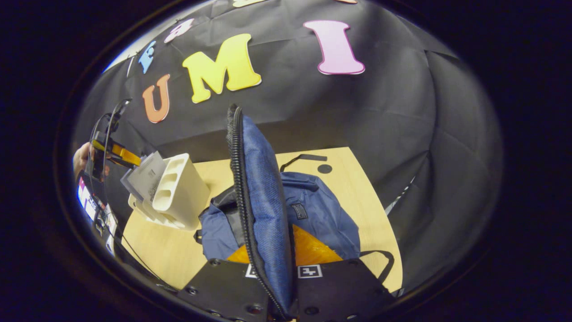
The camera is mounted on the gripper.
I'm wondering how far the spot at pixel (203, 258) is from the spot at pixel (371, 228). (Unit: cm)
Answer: The spot at pixel (371, 228) and the spot at pixel (203, 258) sit about 46.1 cm from each other.
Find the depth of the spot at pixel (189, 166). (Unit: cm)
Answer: The spot at pixel (189, 166) lies at roughly 42.5 cm from the camera.
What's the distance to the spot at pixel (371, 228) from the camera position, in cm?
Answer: The depth of the spot at pixel (371, 228) is 28.5 cm.
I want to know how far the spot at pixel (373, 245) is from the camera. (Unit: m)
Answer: The spot at pixel (373, 245) sits 0.243 m from the camera.
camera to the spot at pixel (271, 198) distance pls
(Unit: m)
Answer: In camera coordinates, the spot at pixel (271, 198) has a depth of 0.076 m.
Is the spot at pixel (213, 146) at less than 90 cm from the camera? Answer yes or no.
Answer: yes
